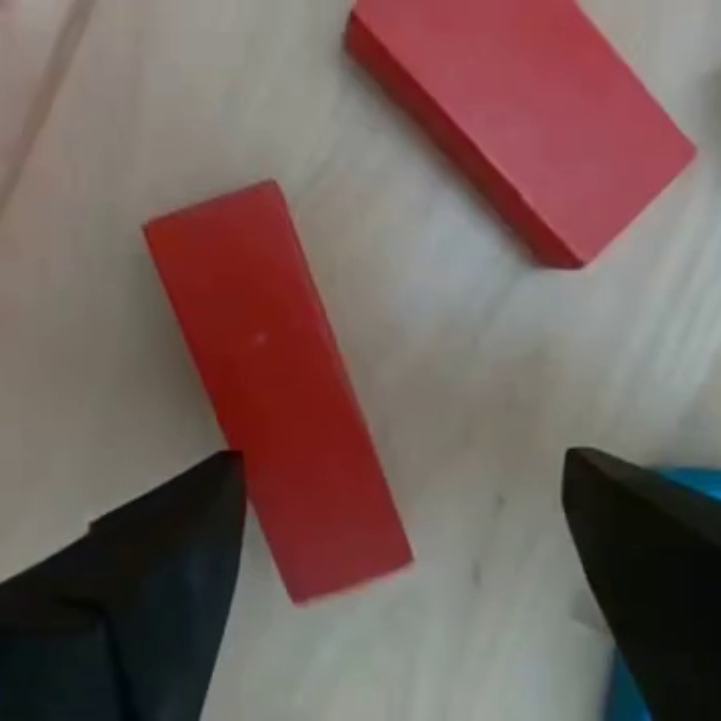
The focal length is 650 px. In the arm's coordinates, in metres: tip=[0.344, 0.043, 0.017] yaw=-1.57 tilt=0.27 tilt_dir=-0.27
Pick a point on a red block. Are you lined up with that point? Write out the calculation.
Red block: pixel (277, 391)
Spot straight below the gripper: (388, 443)
Gap right in the picture ≈ -0.022 m
Gap up in the picture ≈ 0.013 m
Picture right, in the arm's axes = (cos(yaw), sin(yaw)) = (cos(-1.57), sin(-1.57)) = (0.001, -1.000)
Picture up, in the arm's axes = (-sin(yaw), cos(yaw)) = (1.000, 0.001)
Move = gap right · picture right + gap up · picture up = -0.022 · (0.001, -1.000) + 0.013 · (1.000, 0.001) = (0.013, 0.022) m
Target = tip + move = (0.344, 0.043) + (0.013, 0.022) = (0.357, 0.065) m
Distance to move = √(0.013² + 0.022²) = 0.026 m
Lined up (within 0.02 m)? 0.026 ≥ 0.02, so no
